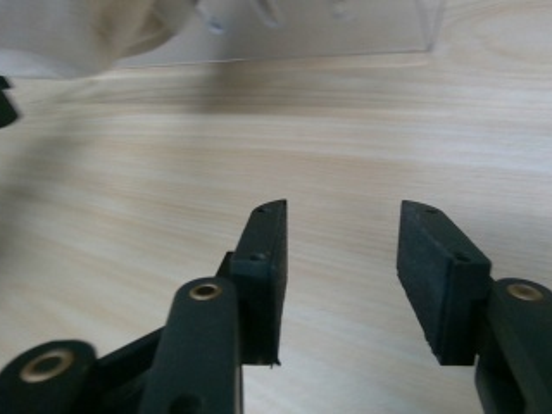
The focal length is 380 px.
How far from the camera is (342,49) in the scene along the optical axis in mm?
194

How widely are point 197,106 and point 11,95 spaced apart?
0.275 m

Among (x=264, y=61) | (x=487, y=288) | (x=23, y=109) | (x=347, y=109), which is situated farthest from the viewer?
(x=23, y=109)

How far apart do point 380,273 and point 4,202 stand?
0.336 meters

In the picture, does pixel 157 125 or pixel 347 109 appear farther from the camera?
pixel 157 125

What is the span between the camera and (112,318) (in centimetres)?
22.9

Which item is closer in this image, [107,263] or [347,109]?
[347,109]

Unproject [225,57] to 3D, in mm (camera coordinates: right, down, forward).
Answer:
(-32, -95, 241)

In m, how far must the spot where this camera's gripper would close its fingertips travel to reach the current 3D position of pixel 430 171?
0.068

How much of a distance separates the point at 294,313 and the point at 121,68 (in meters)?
0.251

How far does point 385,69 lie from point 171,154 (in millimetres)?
142

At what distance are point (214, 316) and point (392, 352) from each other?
10.3cm

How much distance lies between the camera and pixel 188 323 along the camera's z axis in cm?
6.3

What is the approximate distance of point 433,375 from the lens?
0.433 feet

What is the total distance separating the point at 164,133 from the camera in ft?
0.851

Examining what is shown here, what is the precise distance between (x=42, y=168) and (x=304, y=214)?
256 millimetres

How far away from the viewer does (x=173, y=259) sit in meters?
0.219

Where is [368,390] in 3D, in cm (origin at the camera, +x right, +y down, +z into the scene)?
(3.6, 7.1, 14.3)

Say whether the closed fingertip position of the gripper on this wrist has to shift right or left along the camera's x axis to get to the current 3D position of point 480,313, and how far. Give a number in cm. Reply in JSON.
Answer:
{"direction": "right", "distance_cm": 2.0}

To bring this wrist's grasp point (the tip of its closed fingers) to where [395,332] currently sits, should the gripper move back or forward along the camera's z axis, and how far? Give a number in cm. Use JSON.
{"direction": "forward", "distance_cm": 3.3}

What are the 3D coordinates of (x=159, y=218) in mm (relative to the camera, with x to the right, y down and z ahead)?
(-70, 7, 235)

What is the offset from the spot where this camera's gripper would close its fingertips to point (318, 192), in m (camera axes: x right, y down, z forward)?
(0.001, -0.014, 0.071)

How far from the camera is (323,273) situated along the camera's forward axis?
16.8cm

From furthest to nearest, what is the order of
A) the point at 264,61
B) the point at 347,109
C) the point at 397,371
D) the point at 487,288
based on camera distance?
the point at 264,61
the point at 347,109
the point at 397,371
the point at 487,288

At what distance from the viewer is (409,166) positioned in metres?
0.162

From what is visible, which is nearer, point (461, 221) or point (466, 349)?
point (466, 349)

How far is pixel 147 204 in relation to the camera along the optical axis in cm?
24.5
